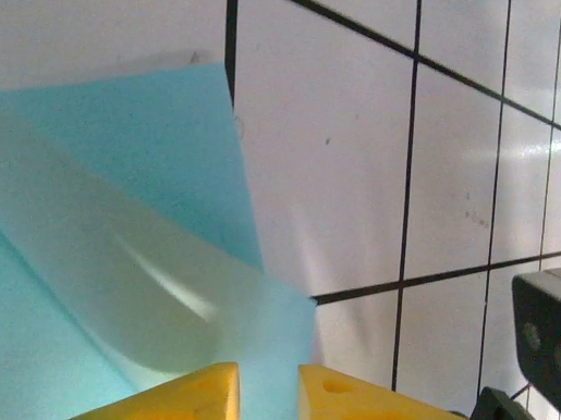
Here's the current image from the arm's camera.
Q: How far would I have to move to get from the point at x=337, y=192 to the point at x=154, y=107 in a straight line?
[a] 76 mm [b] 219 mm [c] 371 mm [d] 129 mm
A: a
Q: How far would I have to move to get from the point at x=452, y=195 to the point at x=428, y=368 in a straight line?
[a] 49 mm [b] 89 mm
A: b
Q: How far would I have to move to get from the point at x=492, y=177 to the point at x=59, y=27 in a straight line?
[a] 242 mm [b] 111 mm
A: a
